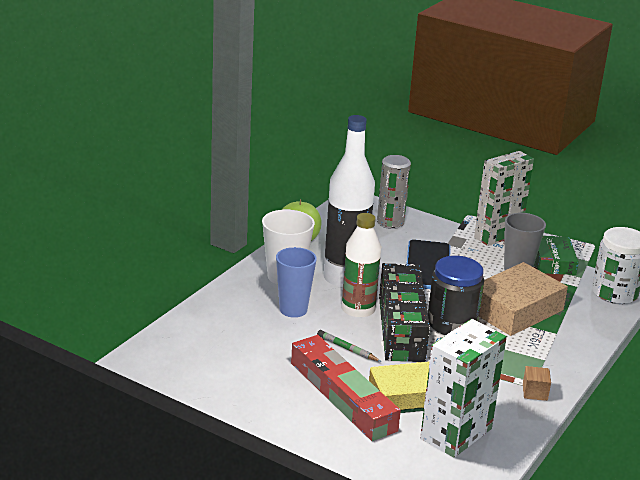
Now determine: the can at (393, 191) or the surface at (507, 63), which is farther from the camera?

The surface at (507, 63).

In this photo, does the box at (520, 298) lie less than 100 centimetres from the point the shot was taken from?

No.

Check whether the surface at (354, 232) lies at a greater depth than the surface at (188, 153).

No.

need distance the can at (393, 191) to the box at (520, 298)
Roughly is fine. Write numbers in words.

Thirty-six centimetres.

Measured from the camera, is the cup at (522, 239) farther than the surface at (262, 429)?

Yes.

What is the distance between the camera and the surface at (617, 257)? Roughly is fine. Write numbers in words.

Two hundred three centimetres.

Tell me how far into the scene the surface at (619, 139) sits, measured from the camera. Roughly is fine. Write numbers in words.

Four hundred thirty-five centimetres.

